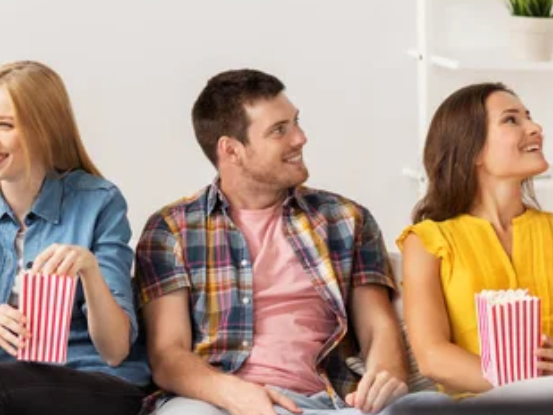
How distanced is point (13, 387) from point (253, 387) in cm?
43

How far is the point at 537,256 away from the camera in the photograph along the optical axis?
2.97 metres

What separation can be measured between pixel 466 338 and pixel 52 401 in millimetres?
795

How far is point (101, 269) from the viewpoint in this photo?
9.38ft

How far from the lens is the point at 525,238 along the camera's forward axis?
2982mm

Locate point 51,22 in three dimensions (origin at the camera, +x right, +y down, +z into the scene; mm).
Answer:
(-698, -574, 4662)

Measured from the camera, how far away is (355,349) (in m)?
3.06

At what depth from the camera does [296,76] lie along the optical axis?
15.9 ft

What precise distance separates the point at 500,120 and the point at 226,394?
0.77m

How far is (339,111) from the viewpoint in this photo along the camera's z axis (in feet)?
16.1

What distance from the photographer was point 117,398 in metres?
2.80

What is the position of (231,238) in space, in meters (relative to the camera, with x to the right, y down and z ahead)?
(-0.09, 0.06, 2.99)

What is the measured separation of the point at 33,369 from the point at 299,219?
0.63m

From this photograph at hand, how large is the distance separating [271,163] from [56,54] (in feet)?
6.03

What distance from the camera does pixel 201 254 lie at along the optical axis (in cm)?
296

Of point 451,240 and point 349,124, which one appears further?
point 349,124

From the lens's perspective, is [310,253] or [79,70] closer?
[310,253]

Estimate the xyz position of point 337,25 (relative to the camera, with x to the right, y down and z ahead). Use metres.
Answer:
(0.19, -0.58, 4.85)

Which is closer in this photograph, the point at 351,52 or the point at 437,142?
the point at 437,142

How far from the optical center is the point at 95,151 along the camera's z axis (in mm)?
4744

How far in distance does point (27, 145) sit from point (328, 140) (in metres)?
2.10
